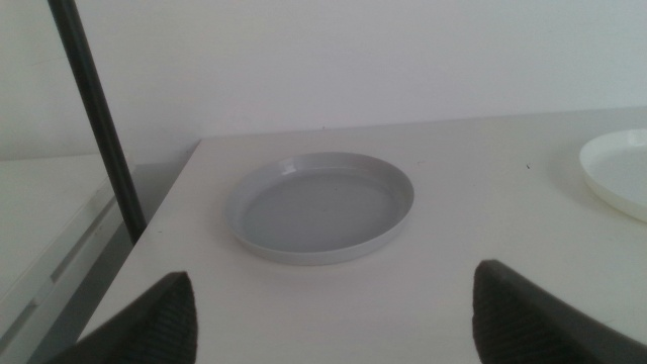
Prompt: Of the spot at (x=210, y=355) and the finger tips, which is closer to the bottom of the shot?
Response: the spot at (x=210, y=355)

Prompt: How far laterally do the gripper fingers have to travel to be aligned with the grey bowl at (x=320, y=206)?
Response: 0.006 m to the left

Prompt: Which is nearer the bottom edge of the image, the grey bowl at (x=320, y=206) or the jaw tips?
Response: the jaw tips

